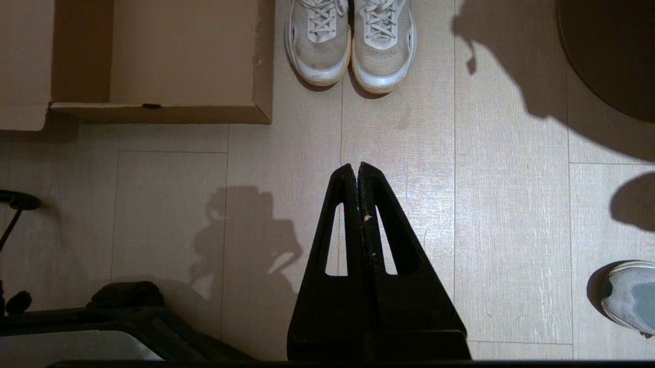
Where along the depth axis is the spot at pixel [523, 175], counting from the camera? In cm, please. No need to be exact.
59
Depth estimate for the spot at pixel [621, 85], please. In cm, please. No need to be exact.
59
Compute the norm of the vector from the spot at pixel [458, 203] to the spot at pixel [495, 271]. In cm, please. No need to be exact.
14
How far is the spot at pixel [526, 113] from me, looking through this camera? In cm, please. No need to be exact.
60
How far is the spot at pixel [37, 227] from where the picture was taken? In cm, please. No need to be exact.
61
